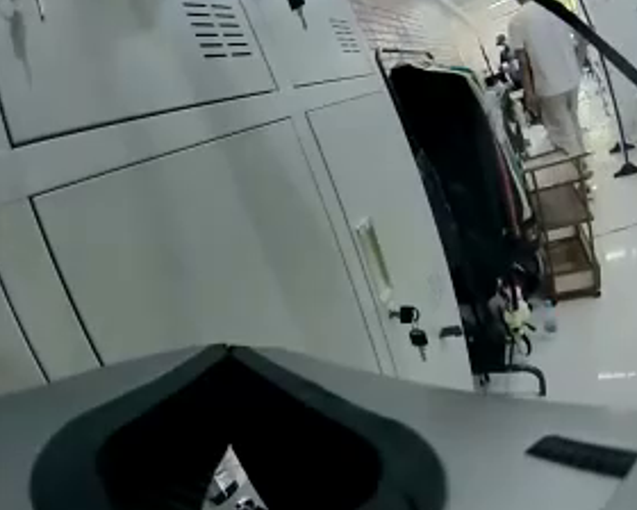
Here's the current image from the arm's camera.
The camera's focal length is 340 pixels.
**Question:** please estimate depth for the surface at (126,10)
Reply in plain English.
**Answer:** Close to 18.6 cm.

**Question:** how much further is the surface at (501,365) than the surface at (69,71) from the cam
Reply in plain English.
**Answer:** Around 136.8 cm deeper.

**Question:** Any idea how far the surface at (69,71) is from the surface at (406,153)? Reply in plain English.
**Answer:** Estimated: 53.7 cm.

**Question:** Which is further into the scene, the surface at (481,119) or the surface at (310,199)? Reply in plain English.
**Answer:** Farther: the surface at (481,119)

